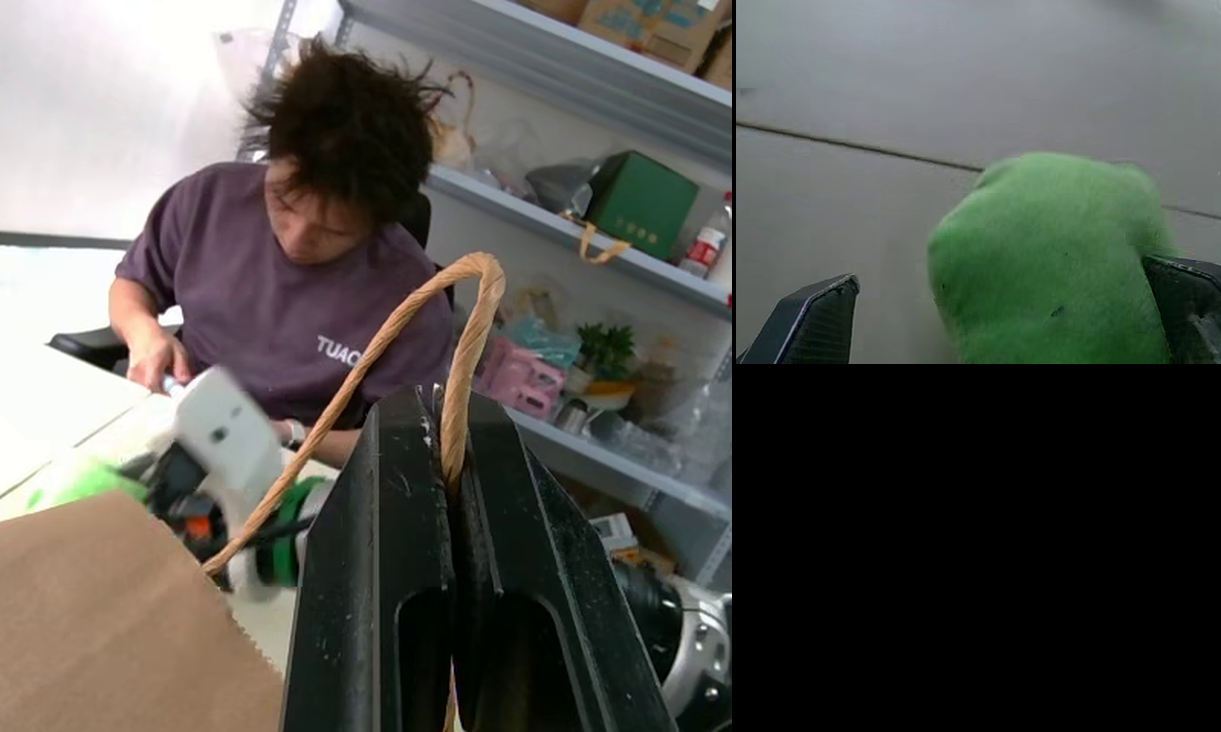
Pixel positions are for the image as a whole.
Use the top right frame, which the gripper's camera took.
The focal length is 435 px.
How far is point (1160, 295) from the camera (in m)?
0.095
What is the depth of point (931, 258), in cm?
10.9
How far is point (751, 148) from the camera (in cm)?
15.2
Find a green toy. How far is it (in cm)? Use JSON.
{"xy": [1066, 312], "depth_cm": 9.5}
